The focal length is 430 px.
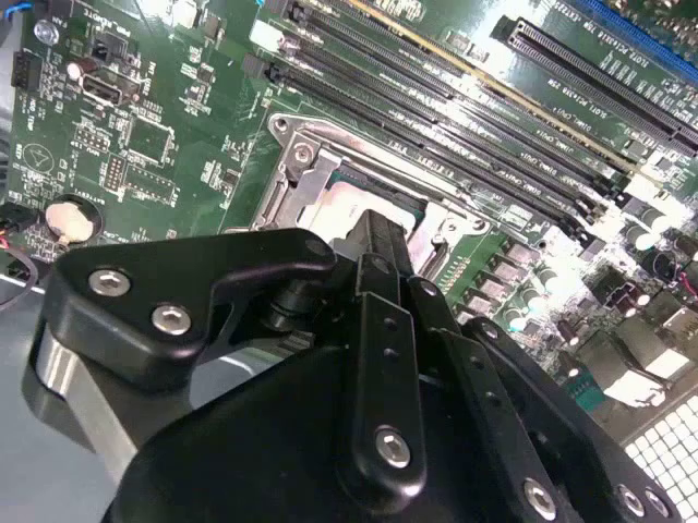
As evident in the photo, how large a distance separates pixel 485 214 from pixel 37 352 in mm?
166

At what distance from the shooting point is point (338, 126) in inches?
6.66

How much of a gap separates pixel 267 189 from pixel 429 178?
67 mm

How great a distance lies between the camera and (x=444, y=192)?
0.601 feet

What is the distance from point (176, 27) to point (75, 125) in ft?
0.196

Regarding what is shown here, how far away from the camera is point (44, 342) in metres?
0.071

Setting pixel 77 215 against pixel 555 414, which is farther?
pixel 77 215

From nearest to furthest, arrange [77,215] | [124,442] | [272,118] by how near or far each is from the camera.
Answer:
1. [124,442]
2. [272,118]
3. [77,215]

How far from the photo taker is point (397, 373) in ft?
0.256

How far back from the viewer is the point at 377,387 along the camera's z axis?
0.073 metres

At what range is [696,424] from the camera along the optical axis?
16.3 cm

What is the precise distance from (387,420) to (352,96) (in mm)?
130

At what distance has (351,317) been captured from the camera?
0.311 ft

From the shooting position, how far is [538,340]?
221mm

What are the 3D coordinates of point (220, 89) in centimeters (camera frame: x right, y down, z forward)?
(-4.9, -6.5, 16.5)

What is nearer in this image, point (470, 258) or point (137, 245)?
point (137, 245)

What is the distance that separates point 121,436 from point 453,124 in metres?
0.151

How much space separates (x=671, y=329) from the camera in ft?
0.597

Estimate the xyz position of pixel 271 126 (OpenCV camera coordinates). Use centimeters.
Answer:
(-3.0, -5.2, 16.9)

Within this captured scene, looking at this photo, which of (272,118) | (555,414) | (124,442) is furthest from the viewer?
(272,118)

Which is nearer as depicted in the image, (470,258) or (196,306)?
(196,306)

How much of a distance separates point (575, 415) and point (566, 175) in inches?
4.51

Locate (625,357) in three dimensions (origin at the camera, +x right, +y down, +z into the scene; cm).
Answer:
(12.5, 4.4, 19.2)
